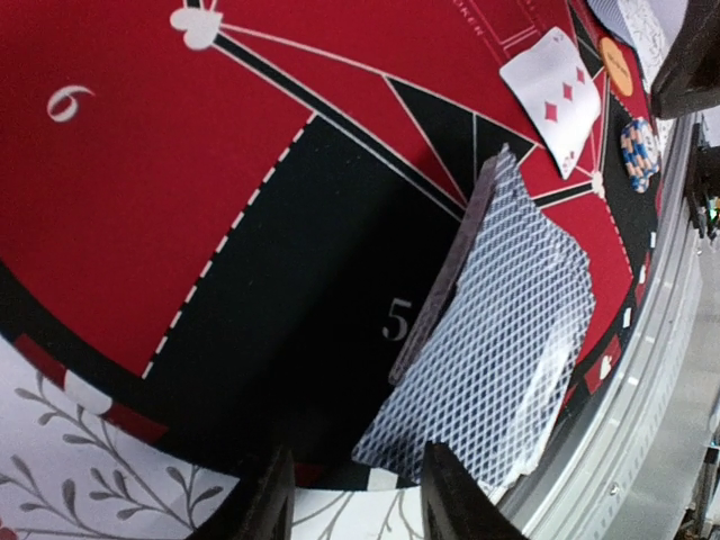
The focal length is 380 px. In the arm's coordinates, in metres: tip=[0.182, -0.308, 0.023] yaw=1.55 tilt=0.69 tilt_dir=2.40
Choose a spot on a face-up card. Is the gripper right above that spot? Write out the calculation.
Face-up card: pixel (548, 78)
Where the gripper would land: (358, 459)
Gap right in the image: about 0.114 m
Gap up in the image: about 0.149 m
Image right, in the arm's axes = (cos(yaw), sin(yaw)) = (cos(1.55), sin(1.55)) = (0.021, 1.000)
Image up, in the arm's axes = (-sin(yaw), cos(yaw)) = (-1.000, 0.021)
Move = gap right * image right + gap up * image up = 0.114 * (0.021, 1.000) + 0.149 * (-1.000, 0.021) = (-0.147, 0.117) m
Goal = tip + move = (0.182, -0.308) + (-0.147, 0.117) = (0.035, -0.191) m
Length of the move = sqrt((-0.147)^2 + 0.117^2) = 0.188 m
Lined up (within 0.02 m)? 0.188 >= 0.02, so no
